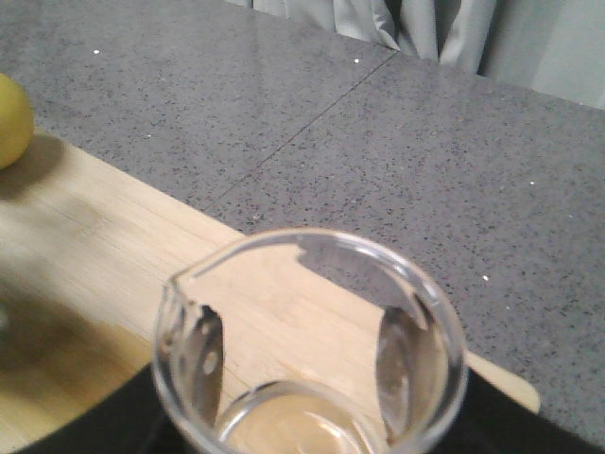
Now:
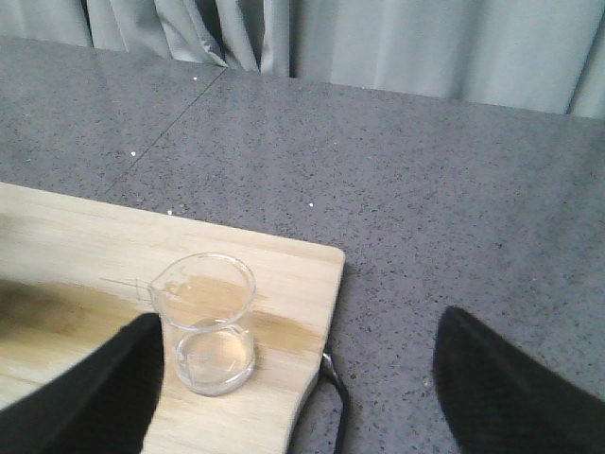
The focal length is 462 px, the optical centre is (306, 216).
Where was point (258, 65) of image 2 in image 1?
[438, 54]
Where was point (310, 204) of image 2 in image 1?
[484, 277]
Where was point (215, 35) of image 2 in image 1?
[391, 8]
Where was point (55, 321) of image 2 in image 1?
[100, 395]
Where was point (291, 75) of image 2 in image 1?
[479, 71]
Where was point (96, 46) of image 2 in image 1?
[256, 8]
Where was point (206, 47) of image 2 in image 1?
[378, 23]
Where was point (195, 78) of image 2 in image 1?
[357, 60]
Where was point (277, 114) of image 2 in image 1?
[453, 125]
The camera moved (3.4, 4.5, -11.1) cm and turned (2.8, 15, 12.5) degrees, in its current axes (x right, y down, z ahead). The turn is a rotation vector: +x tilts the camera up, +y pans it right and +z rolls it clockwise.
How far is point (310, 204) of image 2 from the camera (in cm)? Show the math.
Match in image 1: (484, 277)
Lens distortion: small
Corrected for the turn = (484, 277) rotated by (-2.8, -15, -12.5) degrees = (367, 270)
Parallax in y = 270 - 204 = 66 px
Pixels from centre = 270 - 216 = 54 px
Depth = (focal length * move down - pixels from centre * move ahead) / parallax = (462 * 4.5 - 54 * (-11.1)) / 66 = (2079 - (-599.4)) / 66 = 2678.4 / 66 = 40.6 cm
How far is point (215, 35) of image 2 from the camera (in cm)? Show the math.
Match in image 1: (391, 8)
Lens distortion: small
Corrected for the turn = (391, 8) rotated by (-2.8, -15, -12.5) degrees = (226, 35)
Parallax in x = 226 - 215 = 11 px
Pixels from centre = 226 - 306 = -80 px
Depth = (focal length * move right - pixels from centre * move ahead) / parallax = (462 * 3.4 - (-80) * (-11.1)) / 11 = (1570.8 - 888) / 11 = 682.8 / 11 = 62.1 cm
